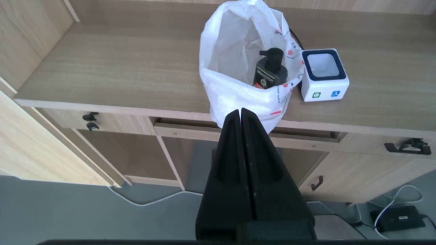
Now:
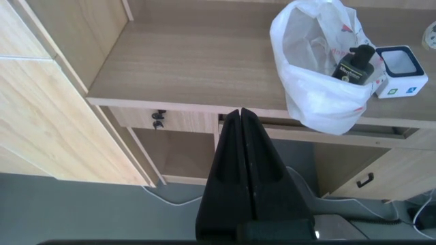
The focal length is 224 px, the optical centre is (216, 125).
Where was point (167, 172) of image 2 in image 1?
[130, 173]
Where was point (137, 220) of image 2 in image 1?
[101, 220]
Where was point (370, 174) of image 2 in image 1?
[320, 177]
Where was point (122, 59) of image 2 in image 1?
[59, 61]
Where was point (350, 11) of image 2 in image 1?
[277, 14]
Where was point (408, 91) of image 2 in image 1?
[332, 95]
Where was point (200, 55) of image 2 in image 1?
[137, 57]
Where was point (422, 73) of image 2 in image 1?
[344, 76]
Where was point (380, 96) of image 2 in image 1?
[305, 99]
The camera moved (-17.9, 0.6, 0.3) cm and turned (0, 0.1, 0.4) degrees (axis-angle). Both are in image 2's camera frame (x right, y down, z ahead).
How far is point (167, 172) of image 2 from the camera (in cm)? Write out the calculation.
In image 1: (130, 173)
Lens distortion: small
Without the rotation = (130, 173) rotated by (0, -0.1, -0.4) degrees = (130, 174)
Parallax in x = 130 − 167 = -37 px
Pixels from centre = 130 − 216 = -86 px
Depth = (focal length × move right − pixels from centre × move ahead) / parallax = (224 × (-17.9) − (-86) × 0.3) / (-37) = (-4009.6 − (-25.8)) / (-37) = -3983.8 / (-37) = 107.7 cm
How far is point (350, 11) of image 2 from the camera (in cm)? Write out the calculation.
In image 1: (277, 14)
Lens distortion: small
Without the rotation = (277, 14) rotated by (0, -0.1, -0.4) degrees = (276, 14)
Parallax in x = 276 − 350 = -74 px
Pixels from centre = 276 − 216 = 60 px
Depth = (focal length × move right − pixels from centre × move ahead) / parallax = (224 × (-17.9) − 60 × 0.3) / (-74) = (-4009.6 − 18) / (-74) = -4027.6 / (-74) = 54.4 cm
